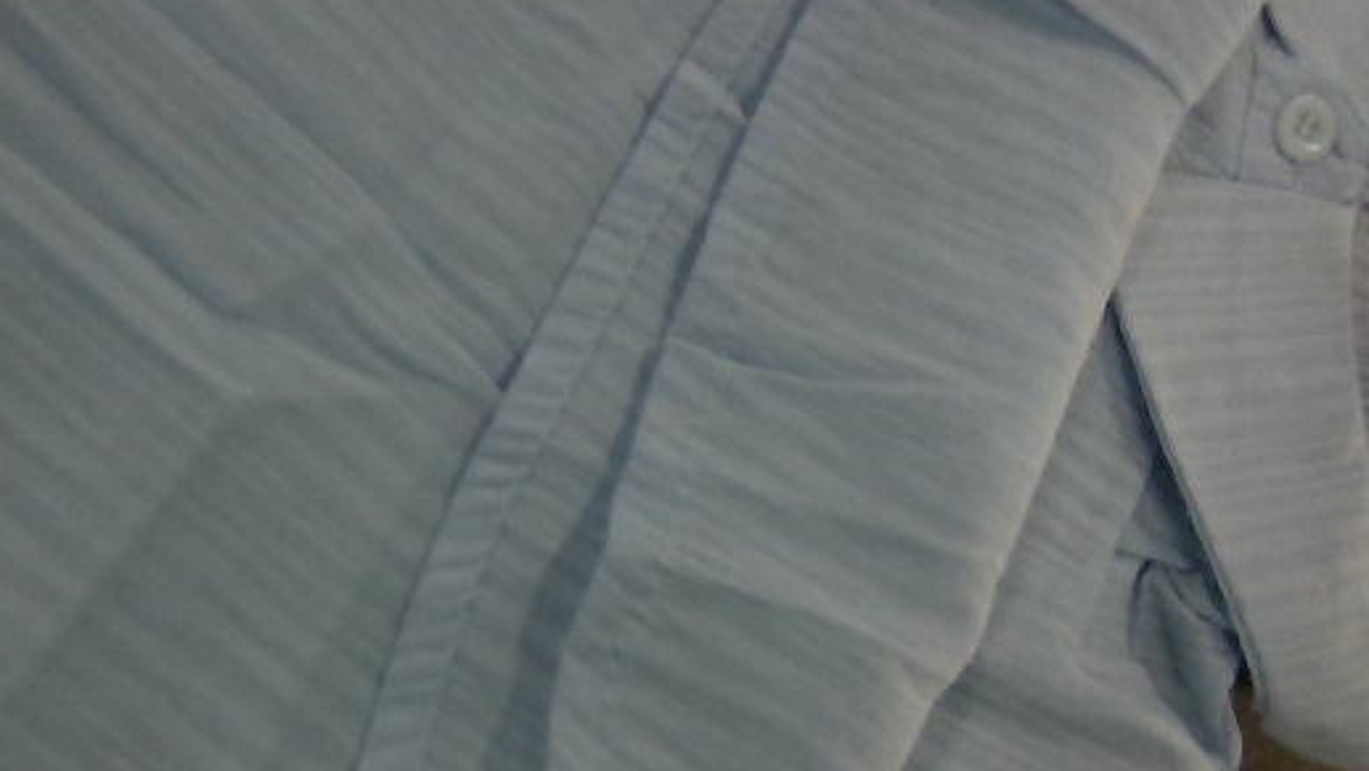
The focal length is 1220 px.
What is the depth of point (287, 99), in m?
0.15
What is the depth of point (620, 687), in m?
0.17
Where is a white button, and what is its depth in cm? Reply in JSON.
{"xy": [1301, 128], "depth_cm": 22.7}
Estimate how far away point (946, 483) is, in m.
0.18
